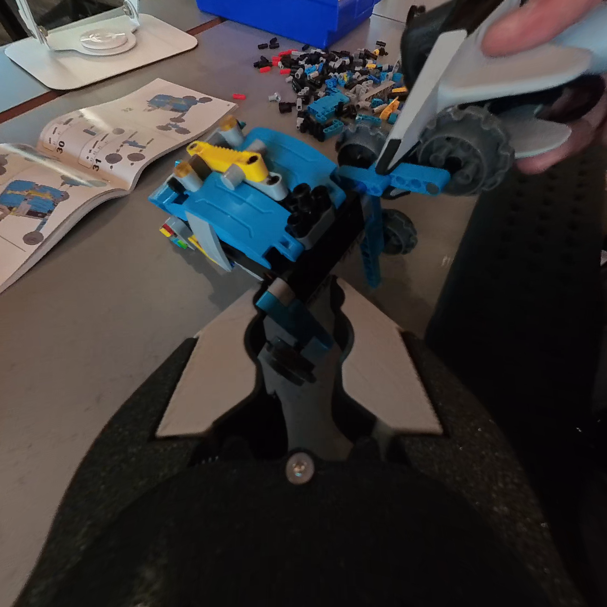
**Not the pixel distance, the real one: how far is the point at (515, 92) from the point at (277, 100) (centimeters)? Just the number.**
32

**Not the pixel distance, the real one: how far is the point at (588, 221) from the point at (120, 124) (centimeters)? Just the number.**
47

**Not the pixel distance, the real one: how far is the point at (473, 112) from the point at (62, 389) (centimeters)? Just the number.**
26

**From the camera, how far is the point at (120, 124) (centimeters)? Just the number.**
28

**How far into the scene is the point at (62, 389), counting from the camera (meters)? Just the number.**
0.16

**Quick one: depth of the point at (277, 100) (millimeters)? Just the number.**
332

